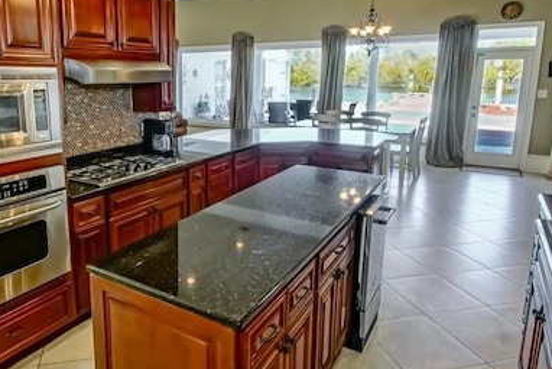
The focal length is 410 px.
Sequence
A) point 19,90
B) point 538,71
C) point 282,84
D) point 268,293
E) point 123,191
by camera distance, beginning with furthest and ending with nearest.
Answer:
point 282,84
point 538,71
point 123,191
point 19,90
point 268,293

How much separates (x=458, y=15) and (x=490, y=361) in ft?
19.5

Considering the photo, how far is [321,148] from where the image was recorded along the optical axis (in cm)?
408

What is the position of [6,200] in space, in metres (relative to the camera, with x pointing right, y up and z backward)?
(-1.33, -0.08, -1.85)

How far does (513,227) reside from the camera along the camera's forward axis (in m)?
4.70

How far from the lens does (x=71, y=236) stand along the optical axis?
88.6 inches

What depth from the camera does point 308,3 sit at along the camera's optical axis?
26.0 ft

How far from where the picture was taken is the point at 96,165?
2757mm

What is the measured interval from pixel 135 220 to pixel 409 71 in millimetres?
6475

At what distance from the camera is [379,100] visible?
7.99m

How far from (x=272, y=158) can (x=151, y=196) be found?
163 centimetres

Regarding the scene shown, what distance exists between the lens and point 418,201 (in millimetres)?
5432

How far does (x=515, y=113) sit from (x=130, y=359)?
24.5 ft

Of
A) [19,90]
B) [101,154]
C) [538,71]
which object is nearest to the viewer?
[19,90]

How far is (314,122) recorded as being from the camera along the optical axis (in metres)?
7.54

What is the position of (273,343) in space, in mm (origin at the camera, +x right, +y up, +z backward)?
(-19, -504, -1392)

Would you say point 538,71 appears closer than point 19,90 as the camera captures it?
No

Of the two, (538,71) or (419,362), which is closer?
(419,362)

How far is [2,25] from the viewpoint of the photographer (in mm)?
1725

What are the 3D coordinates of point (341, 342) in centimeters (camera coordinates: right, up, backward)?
(33, -84, -240)

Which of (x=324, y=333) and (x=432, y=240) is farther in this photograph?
(x=432, y=240)

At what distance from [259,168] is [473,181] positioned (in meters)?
3.90

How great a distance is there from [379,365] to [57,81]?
2.36m
